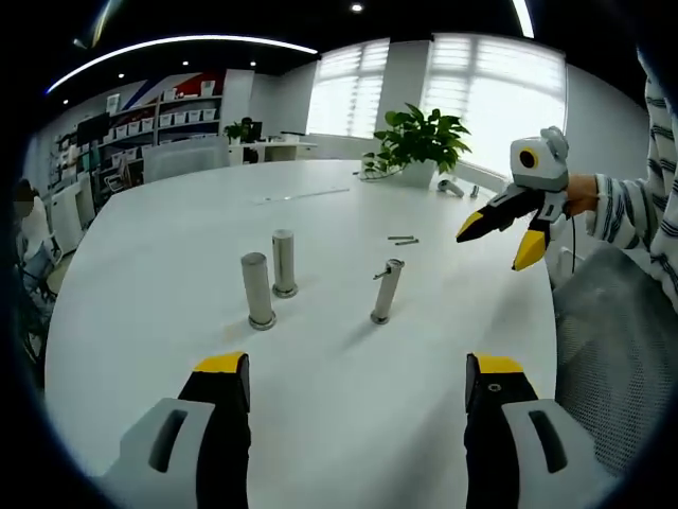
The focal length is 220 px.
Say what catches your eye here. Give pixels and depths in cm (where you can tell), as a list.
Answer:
- striped sleeve [624, 202]
- potted plant [418, 137]: 78.1 cm
- mesh chair [620, 349]

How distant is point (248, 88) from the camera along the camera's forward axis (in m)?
3.658

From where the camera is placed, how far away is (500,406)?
0.057 metres

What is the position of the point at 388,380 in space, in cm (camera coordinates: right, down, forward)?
(2.6, 9.2, 15.3)

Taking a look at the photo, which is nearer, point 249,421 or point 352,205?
point 249,421

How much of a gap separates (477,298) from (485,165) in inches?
93.78

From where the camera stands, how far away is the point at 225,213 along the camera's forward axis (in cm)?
37.7

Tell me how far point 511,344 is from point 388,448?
178mm

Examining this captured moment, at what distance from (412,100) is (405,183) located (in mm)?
2235

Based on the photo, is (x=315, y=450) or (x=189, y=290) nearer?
(x=315, y=450)

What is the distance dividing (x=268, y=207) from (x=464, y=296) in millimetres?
393

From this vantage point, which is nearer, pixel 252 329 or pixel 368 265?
pixel 252 329

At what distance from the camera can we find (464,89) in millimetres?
1783

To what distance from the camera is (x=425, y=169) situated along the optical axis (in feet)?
2.772

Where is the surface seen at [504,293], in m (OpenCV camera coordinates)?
(0.227, 0.051, 0.280)

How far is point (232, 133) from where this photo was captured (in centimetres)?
250.8

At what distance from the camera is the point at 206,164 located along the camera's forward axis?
2.584 feet

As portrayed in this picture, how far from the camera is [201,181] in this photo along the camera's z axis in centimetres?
58.9
